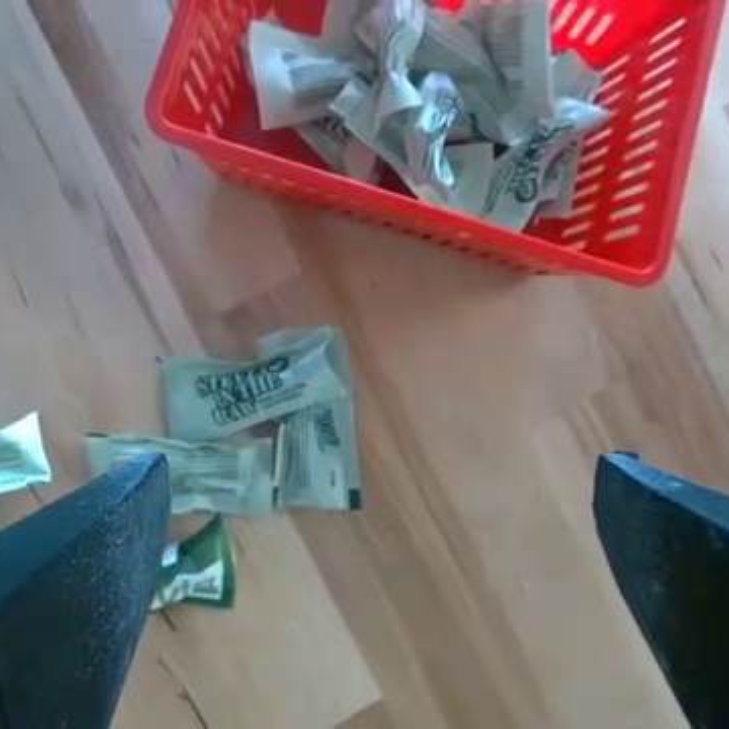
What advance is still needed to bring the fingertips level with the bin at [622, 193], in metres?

About 0.122 m.

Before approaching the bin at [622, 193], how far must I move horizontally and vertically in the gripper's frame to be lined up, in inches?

Right: 3.3 in, then up: 1.3 in.

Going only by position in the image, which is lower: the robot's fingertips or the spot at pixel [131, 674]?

The spot at pixel [131, 674].

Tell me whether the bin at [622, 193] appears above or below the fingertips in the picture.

Above.

